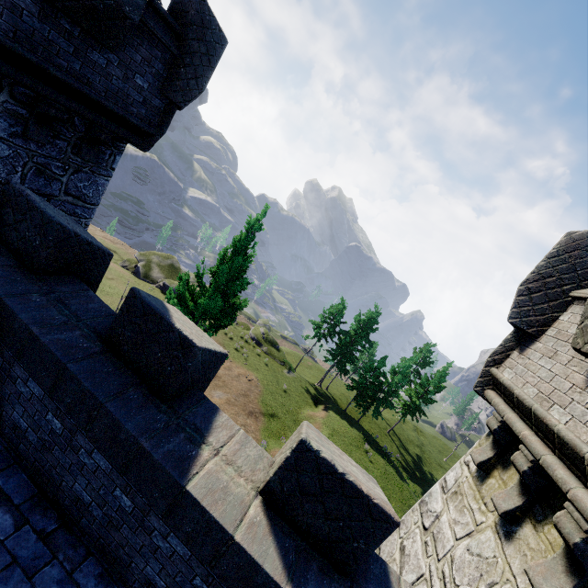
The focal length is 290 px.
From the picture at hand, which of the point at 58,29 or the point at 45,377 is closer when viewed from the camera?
the point at 45,377

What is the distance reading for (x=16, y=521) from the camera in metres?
3.47

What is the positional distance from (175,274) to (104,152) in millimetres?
45187

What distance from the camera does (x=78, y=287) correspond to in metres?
4.99

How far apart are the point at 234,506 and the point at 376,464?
98.7 feet

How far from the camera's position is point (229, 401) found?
26703mm

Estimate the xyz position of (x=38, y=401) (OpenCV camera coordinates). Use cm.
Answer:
(-330, 139, 379)

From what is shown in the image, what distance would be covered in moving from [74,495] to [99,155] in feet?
22.5

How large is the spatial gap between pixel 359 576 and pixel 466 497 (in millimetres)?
2189

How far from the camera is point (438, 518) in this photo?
4773mm

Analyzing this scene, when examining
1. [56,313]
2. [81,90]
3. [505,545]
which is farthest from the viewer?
[81,90]

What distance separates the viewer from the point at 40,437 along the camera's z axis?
3816mm

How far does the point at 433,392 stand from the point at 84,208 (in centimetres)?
4059

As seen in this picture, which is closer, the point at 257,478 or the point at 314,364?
the point at 257,478

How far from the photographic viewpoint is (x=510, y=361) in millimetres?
5016

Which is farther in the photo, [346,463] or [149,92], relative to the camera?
[149,92]

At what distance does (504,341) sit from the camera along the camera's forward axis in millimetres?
5293

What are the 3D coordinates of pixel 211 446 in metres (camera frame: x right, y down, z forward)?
(-1.07, 1.98, 3.82)

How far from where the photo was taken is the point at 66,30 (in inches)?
189

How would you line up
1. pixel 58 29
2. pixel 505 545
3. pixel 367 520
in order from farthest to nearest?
pixel 58 29 > pixel 505 545 > pixel 367 520

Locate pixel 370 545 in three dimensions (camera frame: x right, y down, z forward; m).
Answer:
(0.84, 2.77, 3.24)

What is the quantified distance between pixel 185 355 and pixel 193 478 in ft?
4.62

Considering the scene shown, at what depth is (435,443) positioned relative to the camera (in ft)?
160
